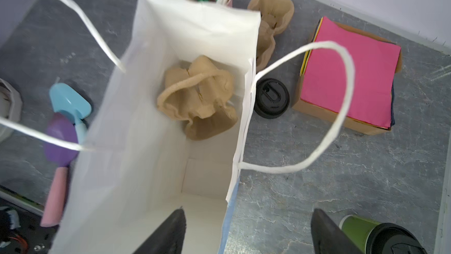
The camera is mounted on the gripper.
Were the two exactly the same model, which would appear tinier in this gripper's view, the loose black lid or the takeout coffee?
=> the loose black lid
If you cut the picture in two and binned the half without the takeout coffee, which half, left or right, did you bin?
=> left
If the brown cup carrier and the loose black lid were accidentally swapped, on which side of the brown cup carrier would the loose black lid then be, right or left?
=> left
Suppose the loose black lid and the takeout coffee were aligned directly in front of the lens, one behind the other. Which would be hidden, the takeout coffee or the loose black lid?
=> the loose black lid
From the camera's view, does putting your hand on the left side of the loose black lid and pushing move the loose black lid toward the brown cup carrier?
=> no
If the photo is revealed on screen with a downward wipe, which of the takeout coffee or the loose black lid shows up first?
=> the loose black lid
